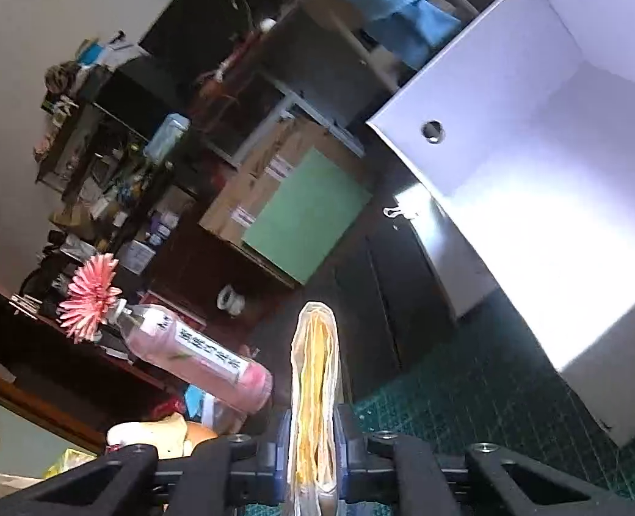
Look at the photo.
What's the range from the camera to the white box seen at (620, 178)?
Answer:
10.9 in
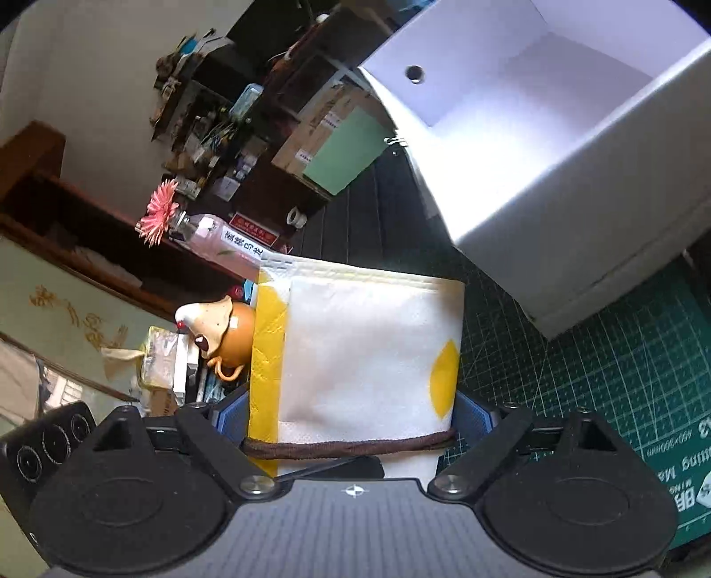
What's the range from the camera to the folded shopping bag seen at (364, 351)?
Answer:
4.4 in
